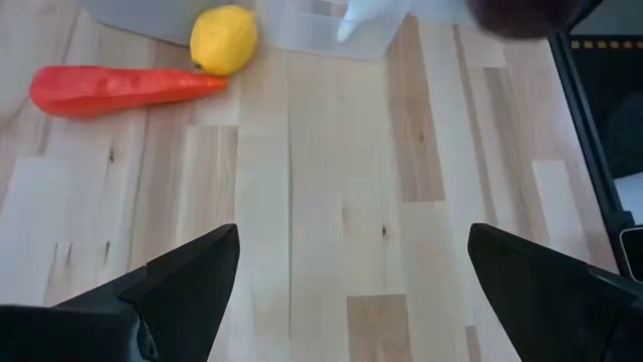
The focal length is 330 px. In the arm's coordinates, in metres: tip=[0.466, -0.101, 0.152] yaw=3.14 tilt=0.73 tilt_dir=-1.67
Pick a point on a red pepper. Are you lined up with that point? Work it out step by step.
Red pepper: at (74, 92)
Where the gripper would land, going straight down: (321, 281)
Offset right in the picture ~ -0.194 m
Offset up in the picture ~ 0.135 m
Picture right, in the arm's axes = (cos(yaw), sin(yaw)) = (cos(3.14), sin(3.14)) = (-1.000, 0.002)
Picture up, in the arm's axes = (-sin(yaw), cos(yaw)) = (-0.002, -1.000)
Move = offset right * picture right + offset up * picture up = -0.194 * (-1.000, 0.002) + 0.135 * (-0.002, -1.000) = (0.194, -0.135) m
Target = tip + move = (0.466, -0.101) + (0.194, -0.135) = (0.660, -0.236) m
Distance to move = sqrt(0.194**2 + (-0.135)**2) = 0.236 m
Lined up (within 0.02 m)? 0.236 >= 0.02, so no
